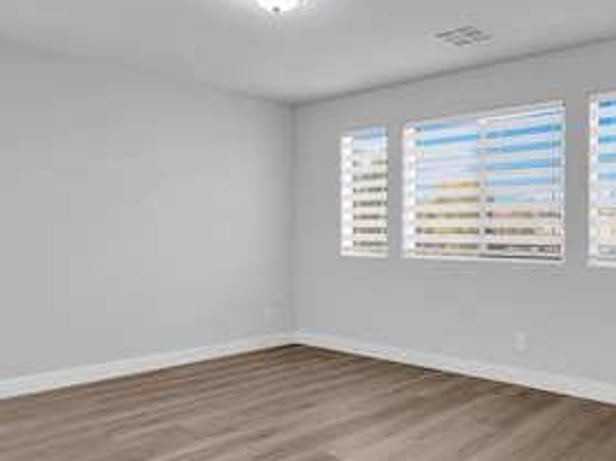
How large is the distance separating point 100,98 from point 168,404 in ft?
8.38

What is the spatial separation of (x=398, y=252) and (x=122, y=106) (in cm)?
269

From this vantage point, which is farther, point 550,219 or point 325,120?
point 325,120

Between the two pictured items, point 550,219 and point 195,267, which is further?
point 195,267

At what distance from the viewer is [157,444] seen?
3422 millimetres

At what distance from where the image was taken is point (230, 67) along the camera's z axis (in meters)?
5.02

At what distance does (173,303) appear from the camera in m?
5.50

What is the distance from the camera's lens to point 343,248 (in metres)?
5.87

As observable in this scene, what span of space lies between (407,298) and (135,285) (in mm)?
2366

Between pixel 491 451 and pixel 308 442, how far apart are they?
3.37 ft

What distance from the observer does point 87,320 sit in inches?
198

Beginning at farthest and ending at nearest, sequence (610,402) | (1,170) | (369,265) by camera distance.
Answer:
(369,265), (1,170), (610,402)

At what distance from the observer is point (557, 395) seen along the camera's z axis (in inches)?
156

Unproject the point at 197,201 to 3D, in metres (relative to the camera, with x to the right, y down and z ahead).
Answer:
(-0.97, -0.26, 5.68)

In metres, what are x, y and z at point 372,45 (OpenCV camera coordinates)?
(0.50, -1.36, 4.24)

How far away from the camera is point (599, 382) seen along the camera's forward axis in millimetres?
3806

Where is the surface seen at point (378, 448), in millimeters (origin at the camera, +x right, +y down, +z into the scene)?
(408, 1203, 3145)

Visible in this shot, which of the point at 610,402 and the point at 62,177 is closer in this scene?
the point at 610,402

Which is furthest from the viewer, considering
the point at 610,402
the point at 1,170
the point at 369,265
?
the point at 369,265

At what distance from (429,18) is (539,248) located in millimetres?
1911

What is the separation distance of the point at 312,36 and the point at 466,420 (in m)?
2.81

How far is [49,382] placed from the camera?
15.8 ft

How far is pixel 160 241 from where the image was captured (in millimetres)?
5440
